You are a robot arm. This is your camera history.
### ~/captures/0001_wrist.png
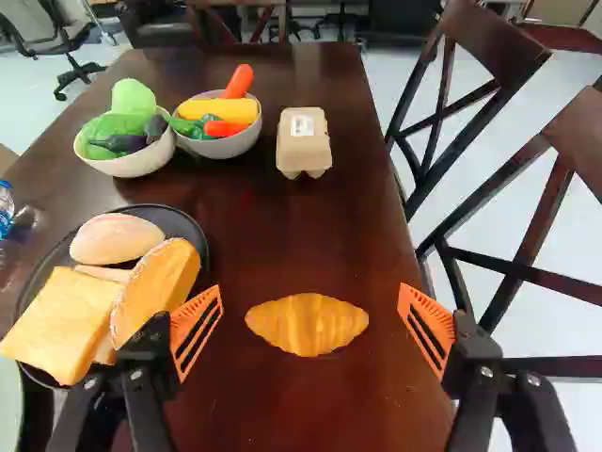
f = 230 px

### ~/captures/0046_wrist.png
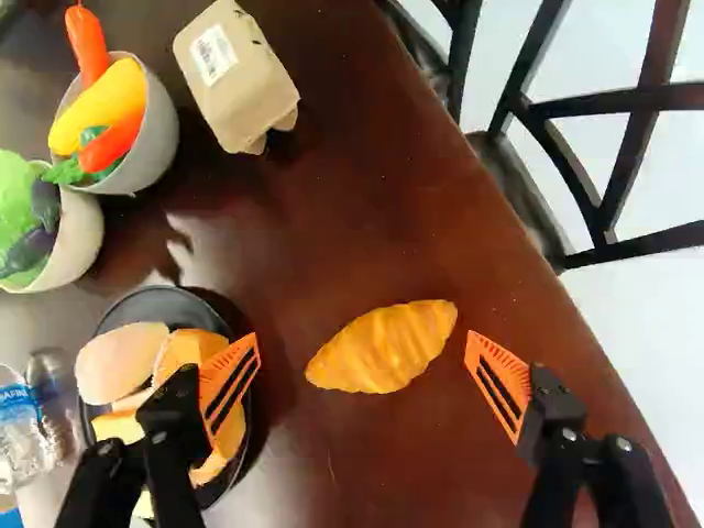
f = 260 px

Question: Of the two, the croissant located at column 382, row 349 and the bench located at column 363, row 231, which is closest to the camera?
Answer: croissant

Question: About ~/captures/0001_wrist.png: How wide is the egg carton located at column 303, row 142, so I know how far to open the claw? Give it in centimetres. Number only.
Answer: 9.1

